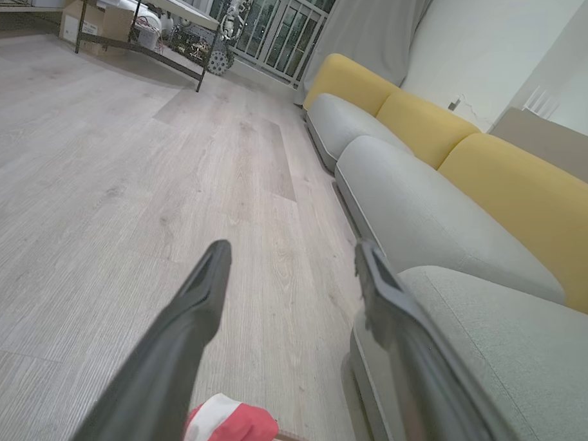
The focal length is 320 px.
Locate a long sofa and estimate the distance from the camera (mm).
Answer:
(433,208), 1088 mm

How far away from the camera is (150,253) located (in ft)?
2.664

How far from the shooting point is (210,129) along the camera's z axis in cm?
170.8

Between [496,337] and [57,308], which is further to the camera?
[57,308]

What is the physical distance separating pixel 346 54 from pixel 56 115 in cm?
301.3

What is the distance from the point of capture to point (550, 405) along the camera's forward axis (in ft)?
1.417

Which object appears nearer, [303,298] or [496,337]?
[496,337]

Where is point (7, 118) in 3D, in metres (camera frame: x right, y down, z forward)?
(-0.927, -0.331, 0.987)

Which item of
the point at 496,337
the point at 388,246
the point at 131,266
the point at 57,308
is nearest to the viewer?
the point at 496,337

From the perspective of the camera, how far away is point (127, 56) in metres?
2.097

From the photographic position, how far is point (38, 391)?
0.480 meters

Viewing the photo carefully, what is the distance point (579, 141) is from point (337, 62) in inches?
75.83

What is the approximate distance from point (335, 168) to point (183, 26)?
2.253 metres

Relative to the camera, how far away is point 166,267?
79.7 cm

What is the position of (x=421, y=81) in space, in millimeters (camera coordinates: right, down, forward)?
(1253, -1374, 3007)

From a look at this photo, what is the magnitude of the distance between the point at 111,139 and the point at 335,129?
1.307 m

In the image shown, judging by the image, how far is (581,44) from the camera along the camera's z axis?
184.6 cm

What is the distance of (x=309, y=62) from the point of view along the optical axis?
3446 millimetres
